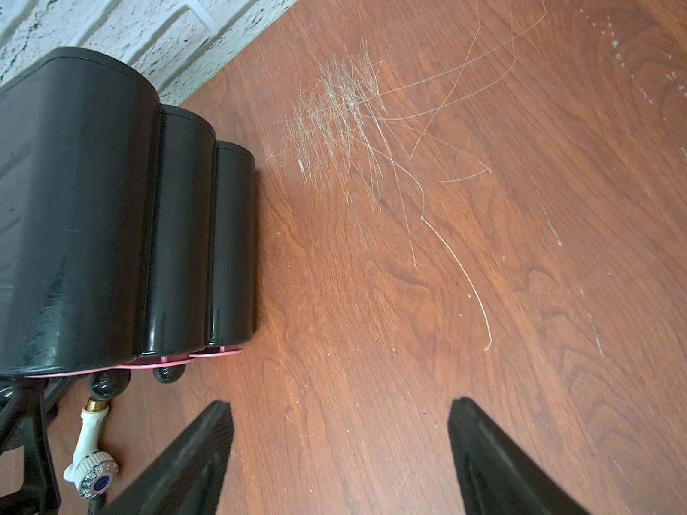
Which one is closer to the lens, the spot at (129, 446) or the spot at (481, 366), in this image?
The spot at (481, 366).

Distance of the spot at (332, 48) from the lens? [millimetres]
320 mm.

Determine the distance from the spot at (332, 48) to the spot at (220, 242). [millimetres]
234 mm.

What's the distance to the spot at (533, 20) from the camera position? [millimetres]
236 mm.

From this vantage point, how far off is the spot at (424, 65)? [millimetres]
272 mm.

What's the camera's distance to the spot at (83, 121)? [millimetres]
188 mm.

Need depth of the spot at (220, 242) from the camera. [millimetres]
274 mm.

